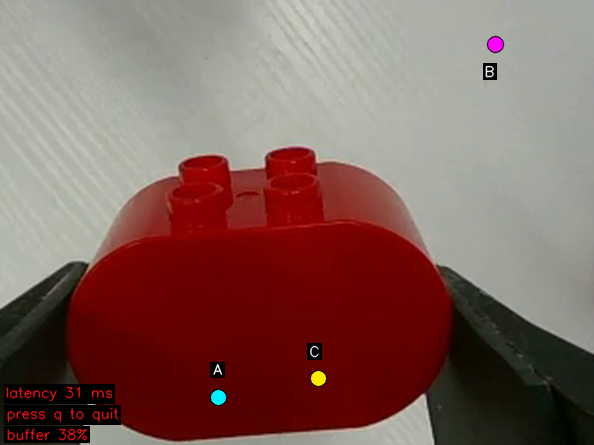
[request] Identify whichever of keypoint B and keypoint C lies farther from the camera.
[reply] keypoint B
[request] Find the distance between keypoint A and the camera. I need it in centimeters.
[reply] 12.2
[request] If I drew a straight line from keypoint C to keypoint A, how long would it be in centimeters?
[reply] 1.7
